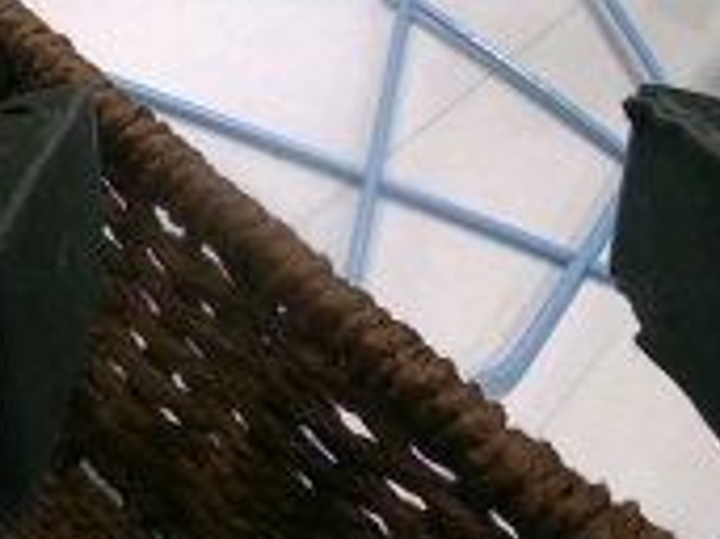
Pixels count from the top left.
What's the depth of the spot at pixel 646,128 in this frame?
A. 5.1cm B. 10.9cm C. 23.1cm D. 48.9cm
B

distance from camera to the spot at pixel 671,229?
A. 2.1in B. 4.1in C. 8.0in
B

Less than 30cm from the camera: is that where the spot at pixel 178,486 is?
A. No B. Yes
B

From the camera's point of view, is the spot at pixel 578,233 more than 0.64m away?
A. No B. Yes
A

